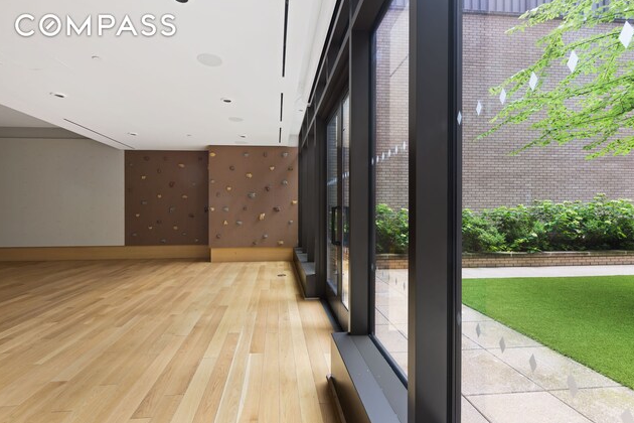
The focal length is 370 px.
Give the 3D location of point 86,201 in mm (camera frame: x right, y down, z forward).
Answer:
(-5911, -244, 9585)

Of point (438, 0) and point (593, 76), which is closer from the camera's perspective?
point (593, 76)

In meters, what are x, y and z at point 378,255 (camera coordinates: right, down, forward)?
(0.41, 0.29, 2.50)

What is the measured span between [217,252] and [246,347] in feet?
19.8

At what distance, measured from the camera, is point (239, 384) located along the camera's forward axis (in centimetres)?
253

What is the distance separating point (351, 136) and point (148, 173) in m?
8.56

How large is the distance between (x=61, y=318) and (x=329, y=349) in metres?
3.12

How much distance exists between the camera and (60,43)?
3.34 meters

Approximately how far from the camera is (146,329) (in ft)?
12.3

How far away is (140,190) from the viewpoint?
31.9 feet

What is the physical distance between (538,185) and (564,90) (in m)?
0.22

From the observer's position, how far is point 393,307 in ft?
7.13

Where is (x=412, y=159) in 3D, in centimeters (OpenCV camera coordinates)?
(35, -19, 136)

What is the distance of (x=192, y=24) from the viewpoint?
3.07 metres

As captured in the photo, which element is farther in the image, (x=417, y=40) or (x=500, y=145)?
(x=417, y=40)

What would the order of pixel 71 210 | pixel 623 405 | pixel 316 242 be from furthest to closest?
1. pixel 71 210
2. pixel 316 242
3. pixel 623 405

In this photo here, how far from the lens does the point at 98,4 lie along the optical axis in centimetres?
274

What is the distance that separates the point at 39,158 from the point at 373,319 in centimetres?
1024

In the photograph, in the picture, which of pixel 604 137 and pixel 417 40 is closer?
pixel 604 137

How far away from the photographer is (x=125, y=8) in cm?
280

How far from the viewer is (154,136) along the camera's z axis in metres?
7.99

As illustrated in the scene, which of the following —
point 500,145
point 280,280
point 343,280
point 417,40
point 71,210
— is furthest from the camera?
point 71,210

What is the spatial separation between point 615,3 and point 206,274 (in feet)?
23.7
